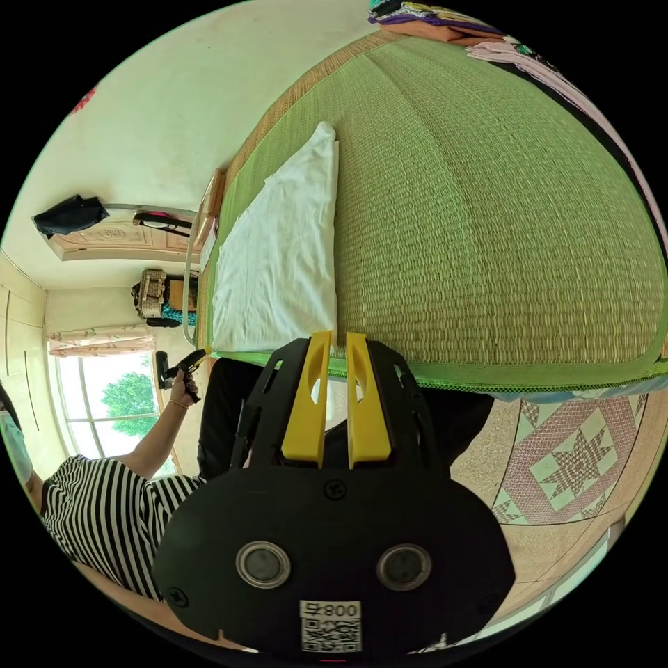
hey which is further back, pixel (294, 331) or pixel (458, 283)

Pixel (294, 331)

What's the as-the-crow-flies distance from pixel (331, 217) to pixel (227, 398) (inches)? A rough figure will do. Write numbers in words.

Twenty-two inches

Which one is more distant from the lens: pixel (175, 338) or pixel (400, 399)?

Pixel (175, 338)

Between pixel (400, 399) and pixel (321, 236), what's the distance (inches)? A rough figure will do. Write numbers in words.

Nine inches

